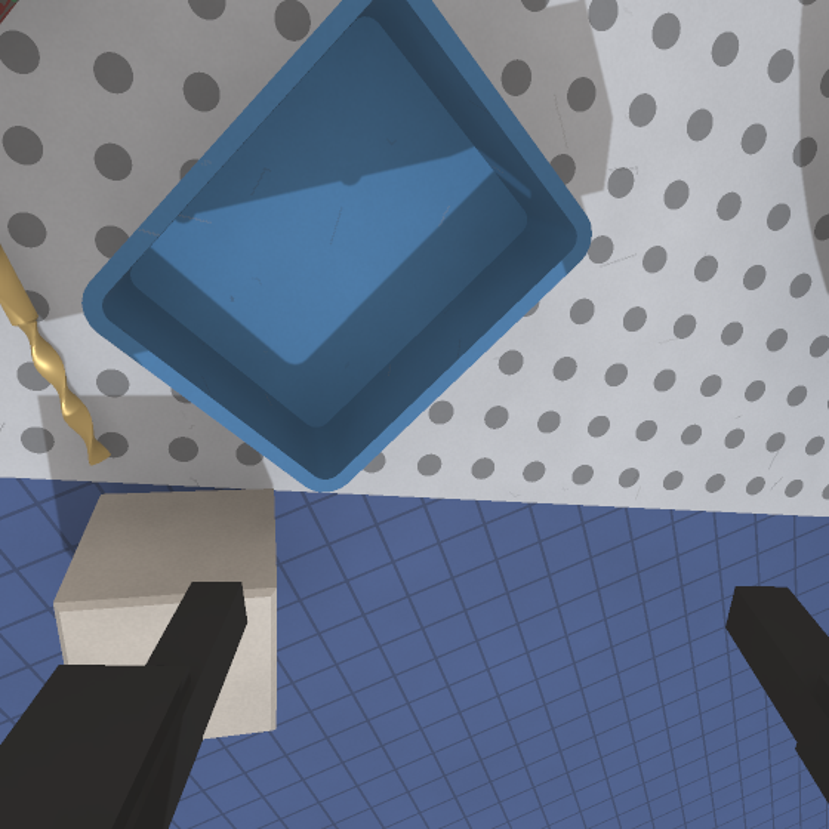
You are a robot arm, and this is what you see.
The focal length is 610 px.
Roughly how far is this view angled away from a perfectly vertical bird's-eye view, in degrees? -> 28
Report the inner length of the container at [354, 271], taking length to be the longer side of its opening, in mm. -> 74
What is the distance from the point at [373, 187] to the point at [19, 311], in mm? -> 79
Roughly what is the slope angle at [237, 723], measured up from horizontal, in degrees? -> 0
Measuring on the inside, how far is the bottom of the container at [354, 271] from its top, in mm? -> 26
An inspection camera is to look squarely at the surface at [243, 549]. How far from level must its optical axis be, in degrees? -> 0
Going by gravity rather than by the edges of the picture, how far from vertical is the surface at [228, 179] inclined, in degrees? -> 90
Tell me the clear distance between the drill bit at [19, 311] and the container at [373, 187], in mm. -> 18
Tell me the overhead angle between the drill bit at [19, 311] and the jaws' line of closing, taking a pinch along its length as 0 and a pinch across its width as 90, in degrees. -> 78
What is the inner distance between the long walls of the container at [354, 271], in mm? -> 57
